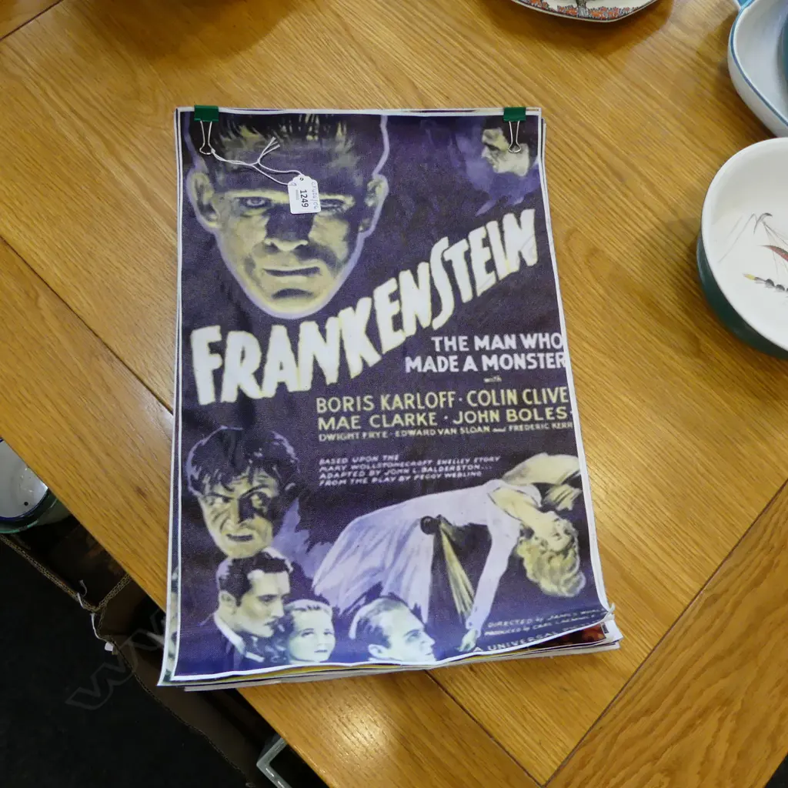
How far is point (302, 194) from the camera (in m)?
0.702
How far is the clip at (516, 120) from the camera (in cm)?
75.4
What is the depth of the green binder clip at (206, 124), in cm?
71.2
